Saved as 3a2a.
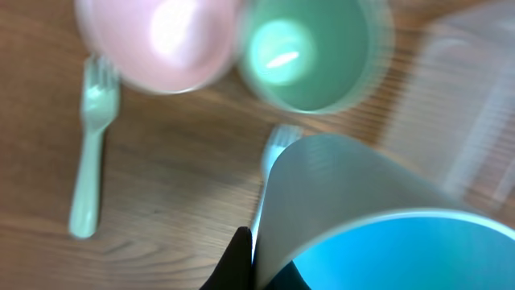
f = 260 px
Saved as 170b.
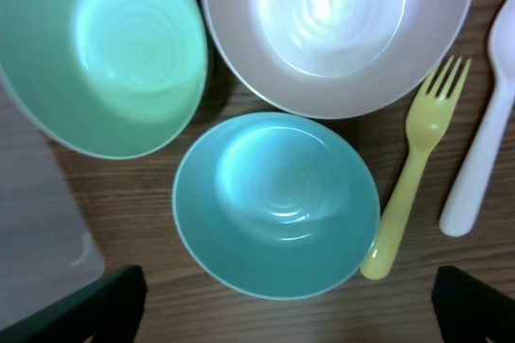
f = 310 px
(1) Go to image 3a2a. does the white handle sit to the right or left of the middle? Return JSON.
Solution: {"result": "left"}
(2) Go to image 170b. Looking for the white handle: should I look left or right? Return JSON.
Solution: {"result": "right"}
